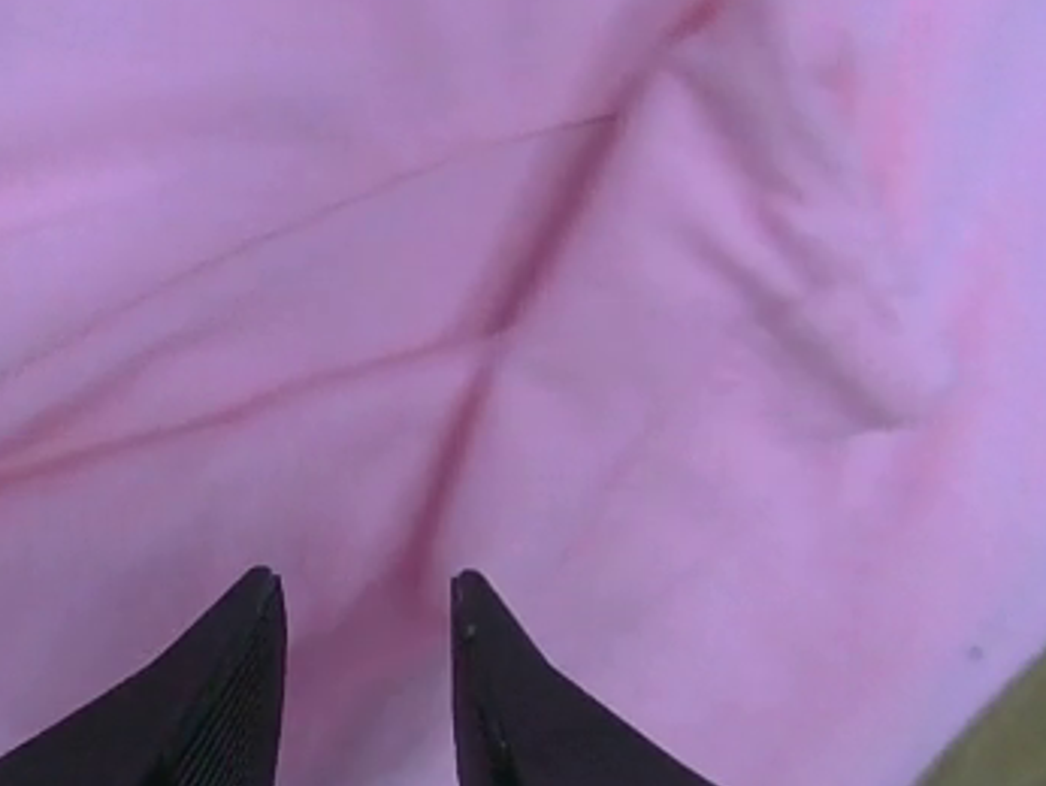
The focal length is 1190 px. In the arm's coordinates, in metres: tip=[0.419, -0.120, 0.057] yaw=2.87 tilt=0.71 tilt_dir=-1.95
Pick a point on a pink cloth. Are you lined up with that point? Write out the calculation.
Pink cloth: at (736, 179)
Spot straight below the gripper: (351, 510)
Gap right in the image ≈ 0.057 m
Gap up in the image ≈ 0.050 m
Image right, in the arm's axes = (cos(yaw), sin(yaw)) = (cos(2.87), sin(2.87)) = (-0.963, 0.268)
Image up, in the arm's axes = (-sin(yaw), cos(yaw)) = (-0.268, -0.963)
Move = gap right * image right + gap up * image up = 0.057 * (-0.963, 0.268) + 0.050 * (-0.268, -0.963) = (-0.068, -0.033) m
Goal = tip + move = (0.419, -0.120) + (-0.068, -0.033) = (0.351, -0.153) m
Distance to move = sqrt((-0.068)^2 + (-0.033)^2) = 0.076 m
Lined up (within 0.02 m)? 0.076 >= 0.02, so no
